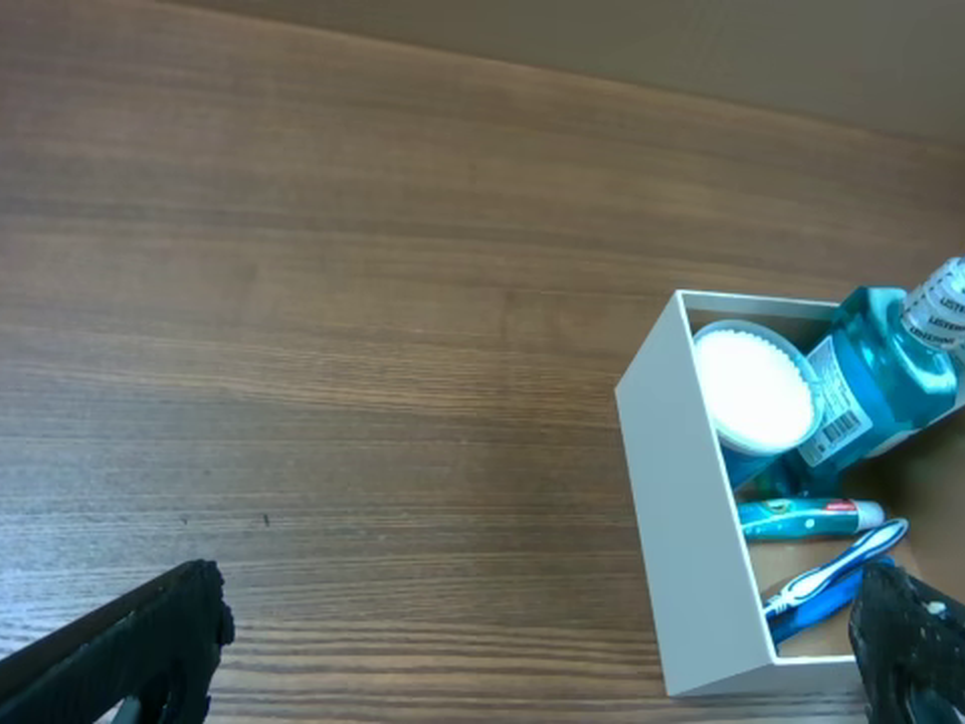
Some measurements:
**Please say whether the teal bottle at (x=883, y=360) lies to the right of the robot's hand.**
yes

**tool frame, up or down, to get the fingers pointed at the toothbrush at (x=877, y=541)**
down

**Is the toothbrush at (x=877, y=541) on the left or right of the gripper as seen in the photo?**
right

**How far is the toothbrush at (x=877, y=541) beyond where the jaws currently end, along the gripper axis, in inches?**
8.9 in

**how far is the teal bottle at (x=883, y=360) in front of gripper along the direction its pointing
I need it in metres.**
0.217 m

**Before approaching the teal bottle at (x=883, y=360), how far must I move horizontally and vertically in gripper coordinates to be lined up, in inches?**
6.6 in right; 2.6 in down

